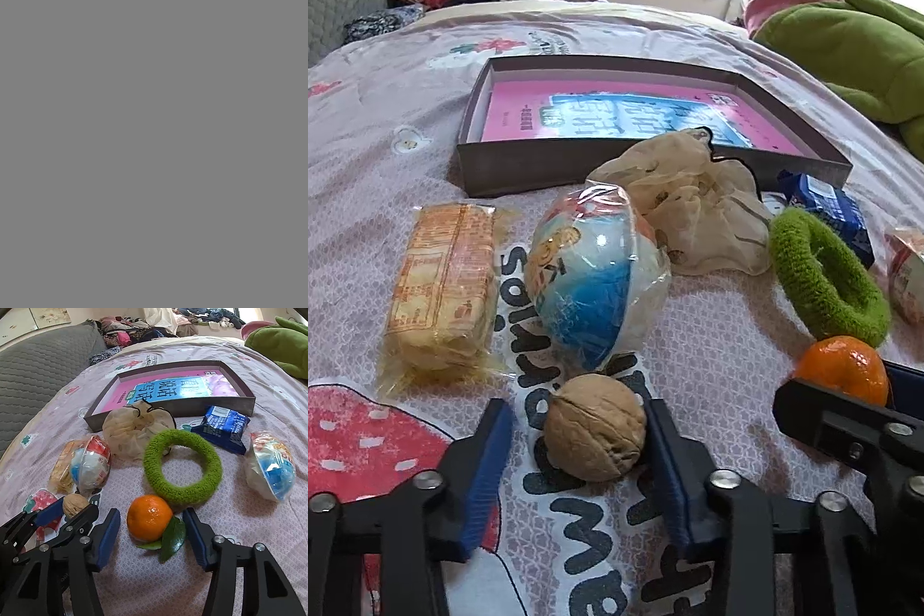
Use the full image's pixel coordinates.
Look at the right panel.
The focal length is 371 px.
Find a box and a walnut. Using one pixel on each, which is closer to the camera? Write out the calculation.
Box: pixel (547, 165), depth ~ 20.5 cm
Walnut: pixel (594, 427), depth ~ 9.7 cm
Compare the depths: 9.7 < 20.5
Closer: walnut
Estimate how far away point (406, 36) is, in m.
0.553
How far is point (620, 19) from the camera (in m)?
0.628
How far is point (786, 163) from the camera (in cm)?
21.6
